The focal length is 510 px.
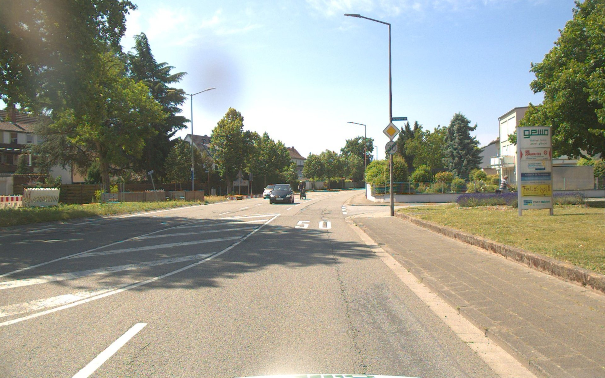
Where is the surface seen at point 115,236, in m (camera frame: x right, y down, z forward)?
(-6.02, 1.51, 15.94)

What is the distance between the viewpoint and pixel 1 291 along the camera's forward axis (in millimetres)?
7299

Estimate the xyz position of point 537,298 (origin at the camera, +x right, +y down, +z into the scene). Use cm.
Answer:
(297, 138, 656)

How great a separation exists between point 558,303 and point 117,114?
42.4 m

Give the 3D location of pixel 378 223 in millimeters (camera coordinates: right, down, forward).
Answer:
(2899, 1447, 20705)

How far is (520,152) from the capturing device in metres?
17.5

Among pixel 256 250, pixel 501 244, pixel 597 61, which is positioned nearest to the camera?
pixel 501 244

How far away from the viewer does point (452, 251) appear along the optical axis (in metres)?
11.2

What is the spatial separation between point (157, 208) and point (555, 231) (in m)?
25.2

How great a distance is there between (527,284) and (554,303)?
120cm

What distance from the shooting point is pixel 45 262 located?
10.2m

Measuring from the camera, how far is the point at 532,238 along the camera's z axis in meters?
10.8

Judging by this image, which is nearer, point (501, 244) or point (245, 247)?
point (501, 244)

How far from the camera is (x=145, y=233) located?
1668cm

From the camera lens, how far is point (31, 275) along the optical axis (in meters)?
8.90

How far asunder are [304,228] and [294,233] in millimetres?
2039

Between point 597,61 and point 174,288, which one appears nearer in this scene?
point 174,288

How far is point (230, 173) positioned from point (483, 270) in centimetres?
6126

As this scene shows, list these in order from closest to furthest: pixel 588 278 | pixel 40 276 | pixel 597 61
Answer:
pixel 588 278
pixel 40 276
pixel 597 61

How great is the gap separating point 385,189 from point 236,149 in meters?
31.2

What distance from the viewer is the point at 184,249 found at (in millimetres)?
12463

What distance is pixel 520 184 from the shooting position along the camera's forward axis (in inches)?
691
